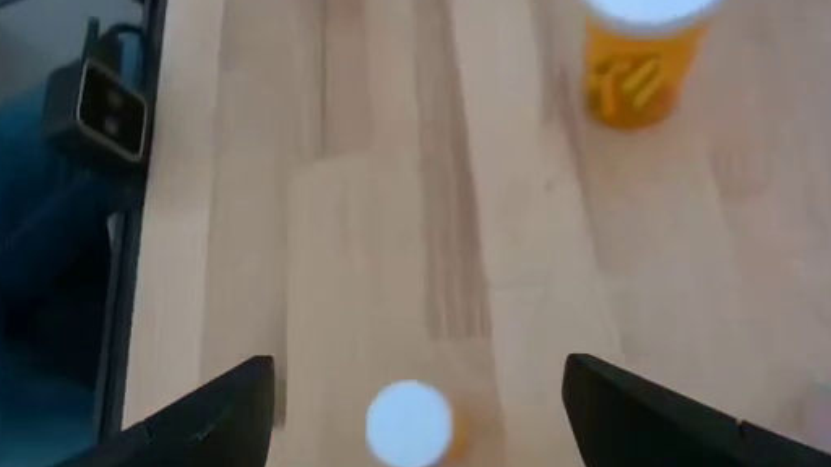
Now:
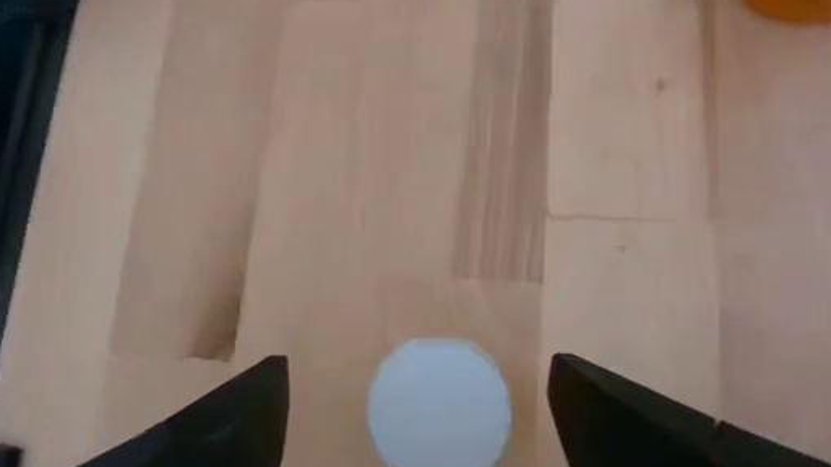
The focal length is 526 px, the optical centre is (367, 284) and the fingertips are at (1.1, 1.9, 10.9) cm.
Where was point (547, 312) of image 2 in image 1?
[498, 356]
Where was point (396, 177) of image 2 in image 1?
[381, 277]
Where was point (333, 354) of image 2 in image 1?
[354, 406]
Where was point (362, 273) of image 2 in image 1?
[366, 345]
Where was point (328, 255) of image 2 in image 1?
[341, 336]
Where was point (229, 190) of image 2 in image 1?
[267, 299]
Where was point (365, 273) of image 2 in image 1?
[368, 345]
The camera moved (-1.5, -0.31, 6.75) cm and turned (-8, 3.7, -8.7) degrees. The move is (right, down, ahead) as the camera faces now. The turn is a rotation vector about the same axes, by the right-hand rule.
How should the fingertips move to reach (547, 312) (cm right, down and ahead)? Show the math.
In image 1: (498, 356)
Lens distortion: small
With the camera's turn undone = (498, 356) rotated by (8, -3.7, 8.7) degrees = (455, 298)
Parallax in x = 455 - 547 = -92 px
Pixels from centre = 455 - 367 = 88 px
Depth = (focal length × move right - pixels from centre × move ahead) / parallax = (526 × (-1.5) - 88 × 6.75) / (-92) = (-789 - 594) / (-92) = -1383 / (-92) = 15.0 cm
Right of the camera = (x - centre x) × depth / focal length = (547 - 367) × 15.0 / 526 = 5.1 cm
Down from the camera = (y - centre y) × depth / focal length = (312 - 284) × 15.0 / 526 = 0.8 cm
Offset = (right, down, depth) - fingertips = (5.1, 0.8, 15.0) - (1.1, 1.9, 10.9) = (4.0, -1.1, 4.1) cm
Would closing now pinch that exact spot? no
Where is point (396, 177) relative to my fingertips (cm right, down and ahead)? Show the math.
In image 1: (381, 277)
Lens distortion: small
With the camera's turn undone = (381, 277) rotated by (8, -3.7, 8.7) degrees = (354, 203)
Parallax in x = 354 - 396 = -42 px
Pixels from centre = 354 - 367 = -13 px
Depth = (focal length × move right - pixels from centre × move ahead) / parallax = (526 × (-1.5) - (-13) × 6.75) / (-42) = (-789 - (-87.75)) / (-42) = -701.25 / (-42) = 16.7 cm
Right of the camera = (x - centre x) × depth / focal length = (396 - 367) × 16.7 / 526 = 0.9 cm
Down from the camera = (y - centre y) × depth / focal length = (177 - 284) × 16.7 / 526 = -3.4 cm
Offset = (right, down, depth) - fingertips = (0.9, -3.4, 16.7) - (1.1, 1.9, 10.9) = (-0.2, -5.3, 5.8) cm
Would closing now pinch that exact spot? no
